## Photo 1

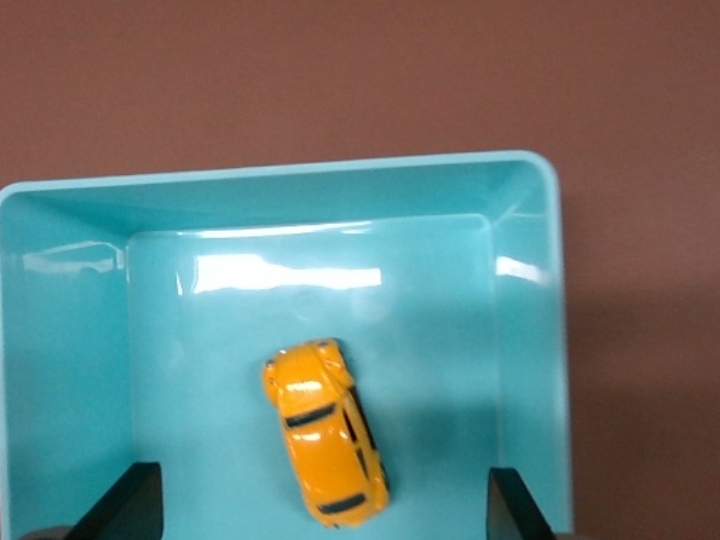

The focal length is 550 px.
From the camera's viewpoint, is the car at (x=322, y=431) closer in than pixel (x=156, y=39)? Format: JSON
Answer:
{"result": true}
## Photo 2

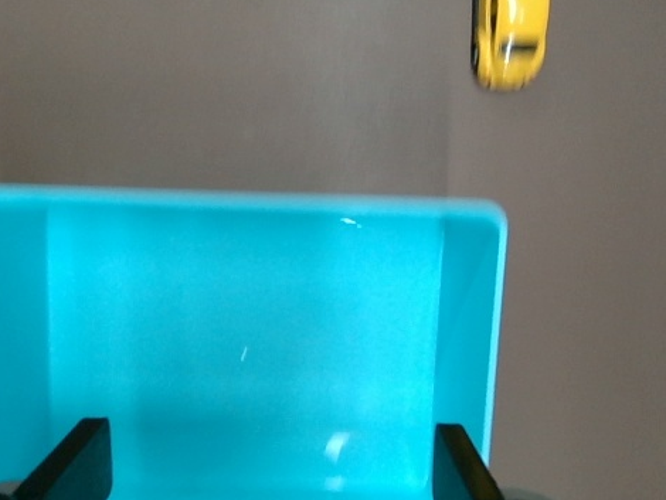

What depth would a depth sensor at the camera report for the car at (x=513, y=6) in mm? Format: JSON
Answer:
{"result_mm": 361}
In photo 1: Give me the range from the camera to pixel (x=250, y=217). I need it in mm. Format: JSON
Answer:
{"result_mm": 310}
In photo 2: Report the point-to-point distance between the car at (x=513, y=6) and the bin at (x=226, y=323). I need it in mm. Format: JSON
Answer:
{"result_mm": 299}
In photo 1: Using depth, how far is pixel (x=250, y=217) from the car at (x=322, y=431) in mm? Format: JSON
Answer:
{"result_mm": 123}
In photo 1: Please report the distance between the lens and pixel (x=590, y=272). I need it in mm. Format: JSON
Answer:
{"result_mm": 315}
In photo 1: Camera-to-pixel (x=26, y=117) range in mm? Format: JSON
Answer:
{"result_mm": 348}
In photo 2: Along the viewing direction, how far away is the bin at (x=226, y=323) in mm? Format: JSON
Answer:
{"result_mm": 418}
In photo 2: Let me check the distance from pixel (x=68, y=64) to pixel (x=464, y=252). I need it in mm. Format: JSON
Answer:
{"result_mm": 311}
